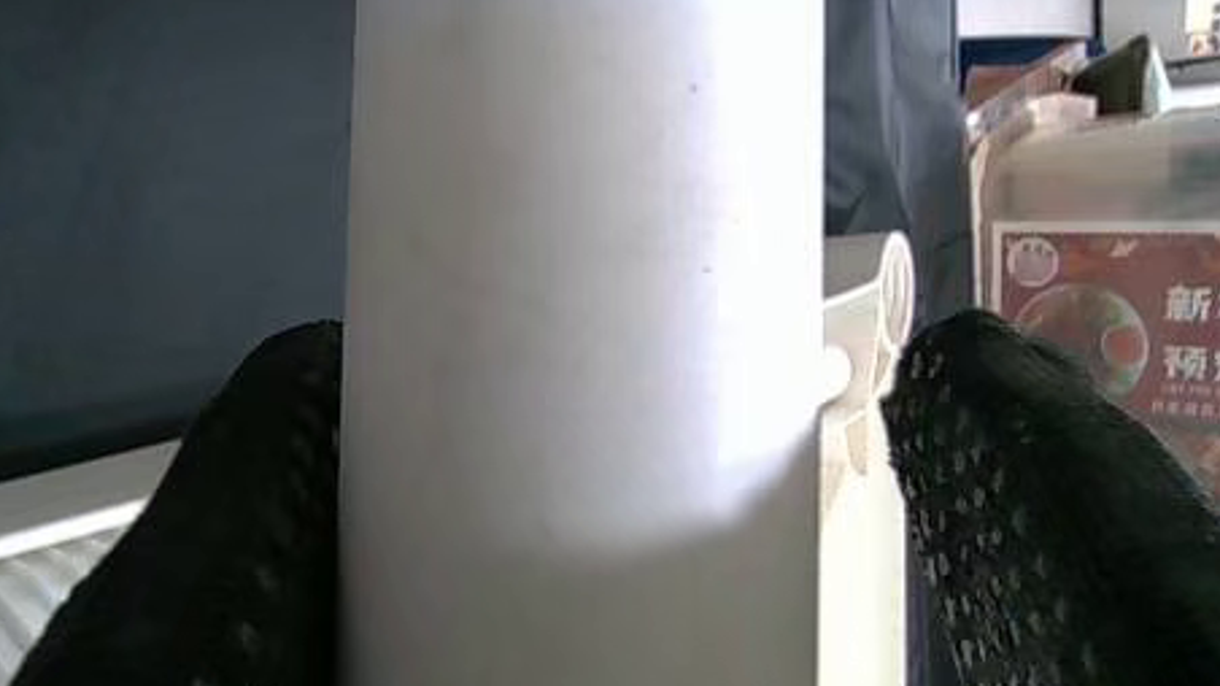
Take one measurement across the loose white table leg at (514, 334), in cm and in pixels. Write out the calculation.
True size ≈ 3.4 cm
Edge pixels: (348, 330), (820, 343)
Apparent size = √((820 − 348)² + (343 − 330)²) = 472 px
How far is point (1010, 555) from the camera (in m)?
0.075
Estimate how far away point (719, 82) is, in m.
0.073
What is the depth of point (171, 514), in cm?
6.9
